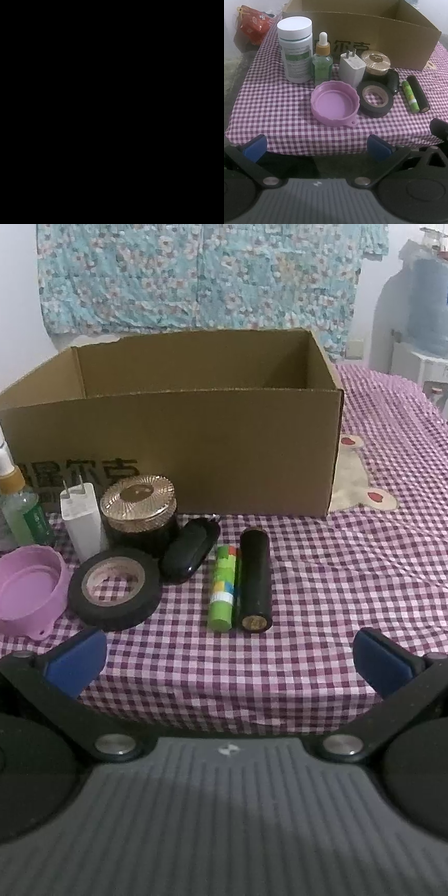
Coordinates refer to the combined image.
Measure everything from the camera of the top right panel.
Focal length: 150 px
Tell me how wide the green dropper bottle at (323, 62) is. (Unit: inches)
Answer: 1.2
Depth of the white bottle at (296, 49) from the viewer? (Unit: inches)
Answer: 8.8
